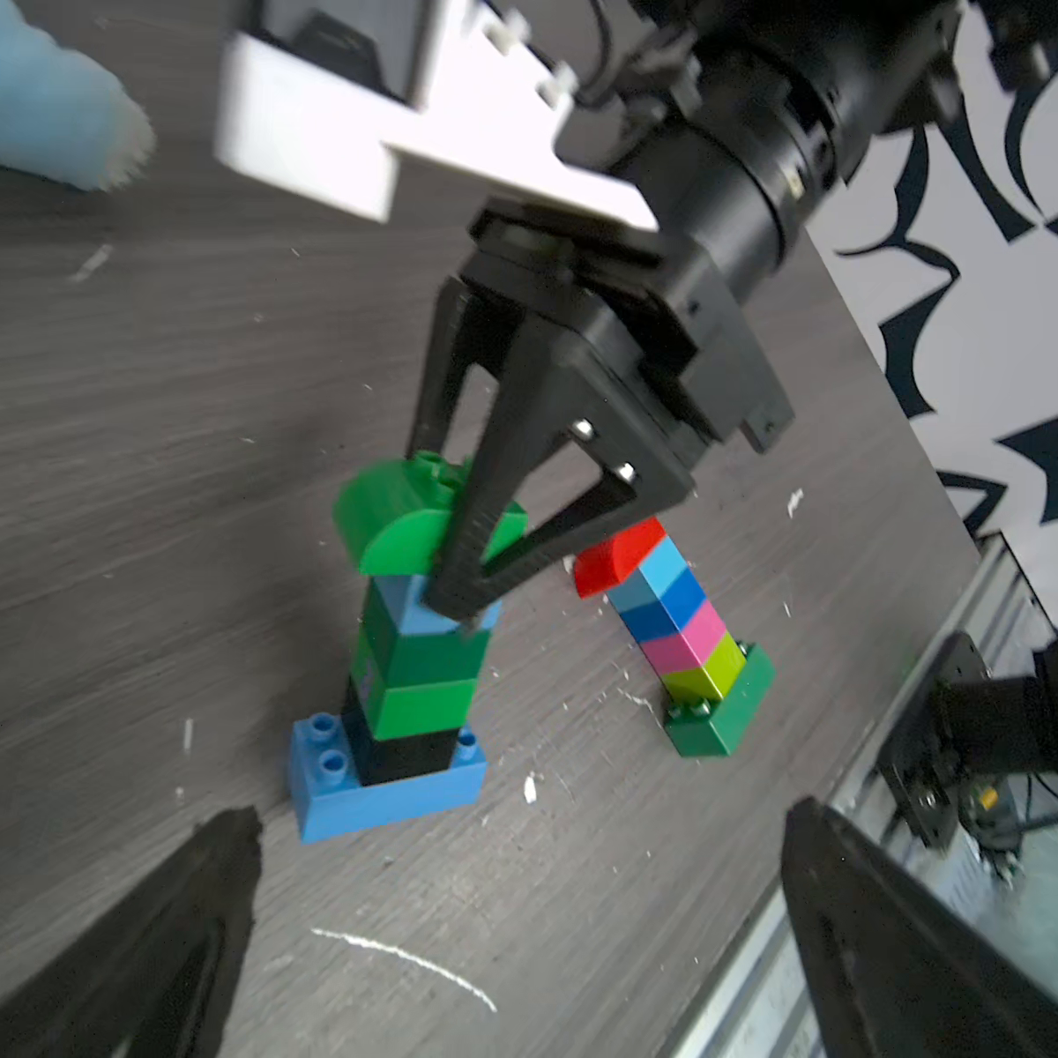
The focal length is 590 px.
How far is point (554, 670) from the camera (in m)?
0.29
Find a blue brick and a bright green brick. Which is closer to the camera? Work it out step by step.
Blue brick: pixel (338, 806), depth ≈ 18.7 cm
Bright green brick: pixel (696, 685), depth ≈ 30.3 cm
Compare the depths: 18.7 < 30.3
Closer: blue brick
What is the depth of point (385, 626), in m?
0.17
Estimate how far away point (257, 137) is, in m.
0.10
